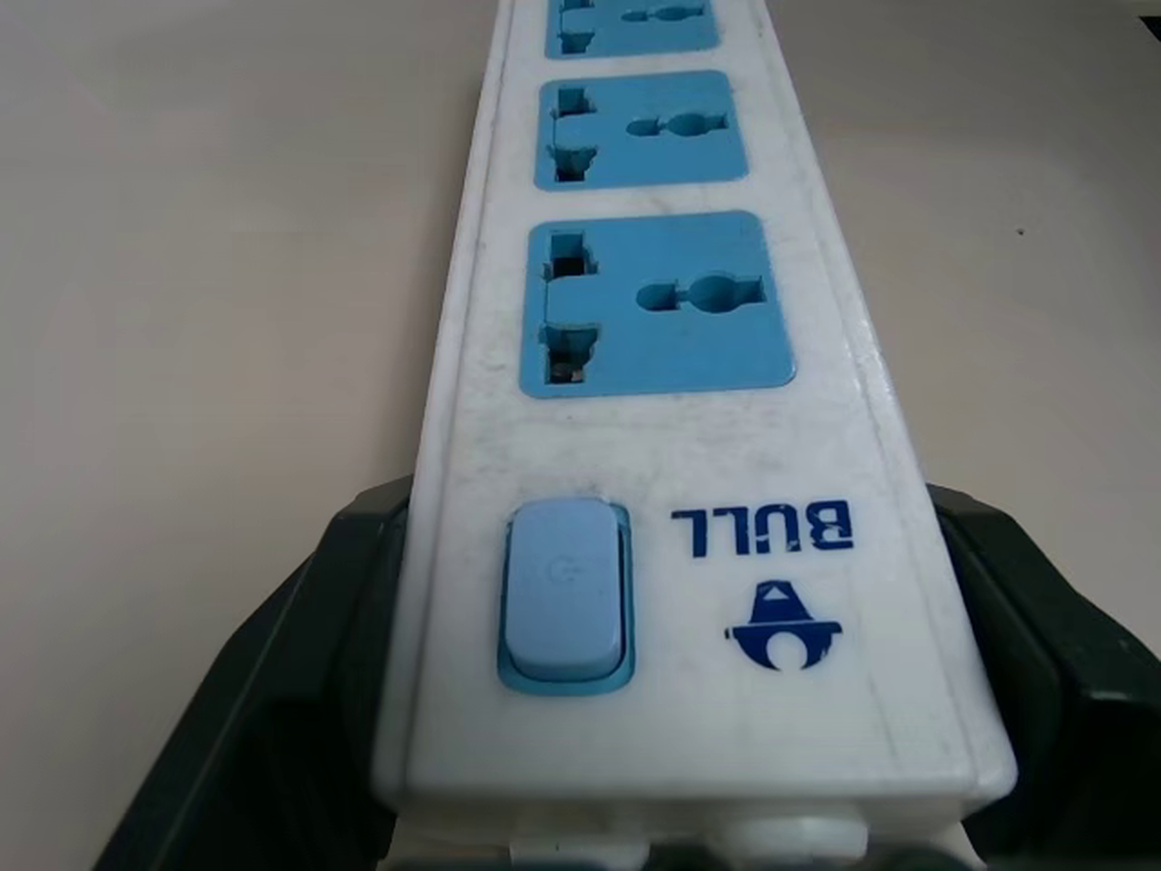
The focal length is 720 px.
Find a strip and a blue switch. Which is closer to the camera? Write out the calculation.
Strip: at (663, 309), depth ≈ 9.5 cm
Blue switch: at (566, 596), depth ≈ 6.6 cm
Comparison: 6.6 < 9.5
Closer to the camera: blue switch
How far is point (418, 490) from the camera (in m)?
0.076
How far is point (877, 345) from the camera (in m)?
0.083
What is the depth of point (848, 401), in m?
0.078
